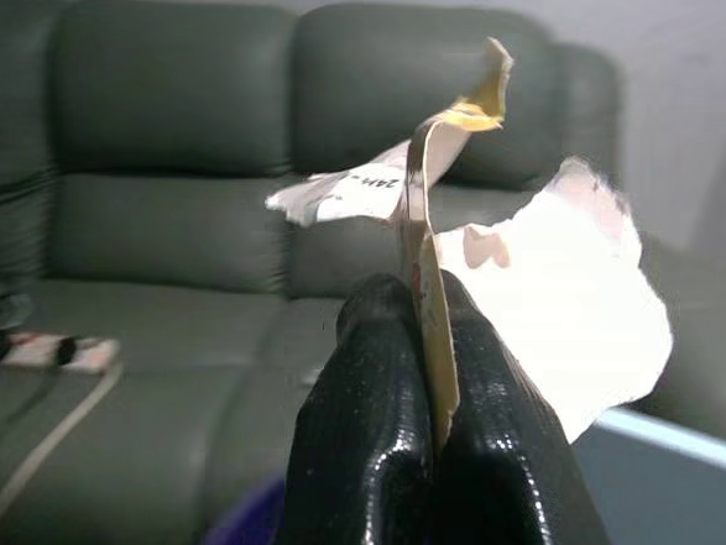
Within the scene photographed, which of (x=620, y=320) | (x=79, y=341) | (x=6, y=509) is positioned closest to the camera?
(x=620, y=320)

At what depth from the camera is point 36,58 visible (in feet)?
3.221

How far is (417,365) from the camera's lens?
0.215 feet

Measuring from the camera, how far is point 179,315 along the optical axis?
901 mm

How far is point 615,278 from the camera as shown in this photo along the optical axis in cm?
15.7

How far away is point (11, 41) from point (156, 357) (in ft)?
2.289

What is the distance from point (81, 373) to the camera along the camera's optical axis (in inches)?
30.44

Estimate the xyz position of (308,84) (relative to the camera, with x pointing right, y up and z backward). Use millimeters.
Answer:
(-104, 357, -945)

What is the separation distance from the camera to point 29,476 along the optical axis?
2.014 feet

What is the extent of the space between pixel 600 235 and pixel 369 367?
127 millimetres

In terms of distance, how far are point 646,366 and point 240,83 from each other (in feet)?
3.092

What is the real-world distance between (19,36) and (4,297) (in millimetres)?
510

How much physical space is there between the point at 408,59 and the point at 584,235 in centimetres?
83.9

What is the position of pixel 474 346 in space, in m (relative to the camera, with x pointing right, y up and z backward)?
(0.015, -0.010, -0.066)

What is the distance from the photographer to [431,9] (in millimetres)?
985

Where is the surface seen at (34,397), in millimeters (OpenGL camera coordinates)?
(-472, -179, -720)

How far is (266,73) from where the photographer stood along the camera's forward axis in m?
0.950

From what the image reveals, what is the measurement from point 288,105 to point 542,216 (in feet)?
2.882

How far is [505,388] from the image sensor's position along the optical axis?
6.2 centimetres

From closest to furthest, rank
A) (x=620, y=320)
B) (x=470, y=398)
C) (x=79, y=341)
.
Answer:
(x=470, y=398) → (x=620, y=320) → (x=79, y=341)

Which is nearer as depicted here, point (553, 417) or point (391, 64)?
point (553, 417)

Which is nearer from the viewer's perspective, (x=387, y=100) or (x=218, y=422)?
(x=218, y=422)

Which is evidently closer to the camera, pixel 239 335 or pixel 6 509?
pixel 6 509
